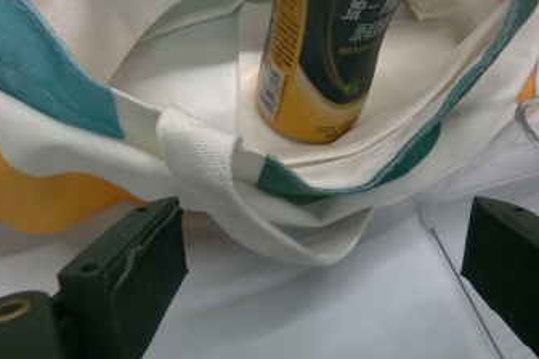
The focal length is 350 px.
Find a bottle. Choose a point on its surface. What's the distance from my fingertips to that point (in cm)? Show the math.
Where the fingertips would meet: pixel (322, 212), depth ~ 11.2 cm
Bottle: pixel (323, 68), depth ~ 15.0 cm
Ahead = object depth - fingertip depth = 15.0 - 11.2 = 3.8 cm
Right of the fingertips ~ 0.4 cm
Down from the fingertips ~ -6.0 cm
Distance = sqrt(ahead**2 + right**2 + down**2) = sqrt(3.8**2 + 0.4**2 + (-6.0)**2) = 7.1 cm
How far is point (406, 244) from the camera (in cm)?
17.6
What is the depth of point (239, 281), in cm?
15.5
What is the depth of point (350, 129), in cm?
18.8
